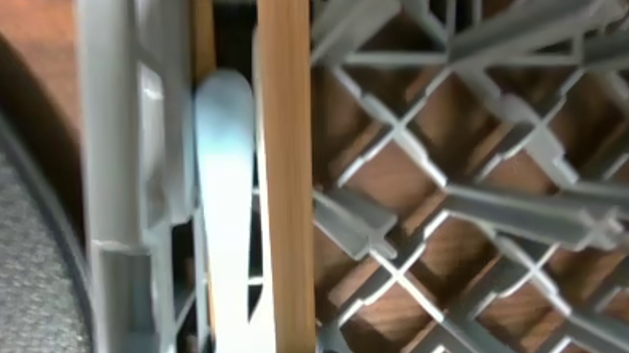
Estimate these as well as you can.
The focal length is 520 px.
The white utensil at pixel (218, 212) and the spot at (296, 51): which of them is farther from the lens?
white utensil at pixel (218, 212)
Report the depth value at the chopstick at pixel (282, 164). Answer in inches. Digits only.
3.3
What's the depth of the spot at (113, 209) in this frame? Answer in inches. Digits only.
3.8
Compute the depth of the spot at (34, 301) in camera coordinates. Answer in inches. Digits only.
7.3
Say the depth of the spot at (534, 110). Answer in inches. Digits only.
7.9
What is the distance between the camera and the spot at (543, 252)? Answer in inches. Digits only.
7.9
